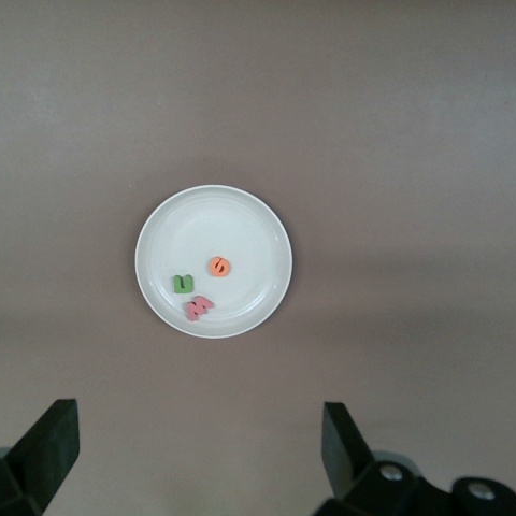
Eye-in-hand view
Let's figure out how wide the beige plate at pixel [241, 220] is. 20.0 cm
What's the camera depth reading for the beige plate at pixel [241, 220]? 53.1 cm
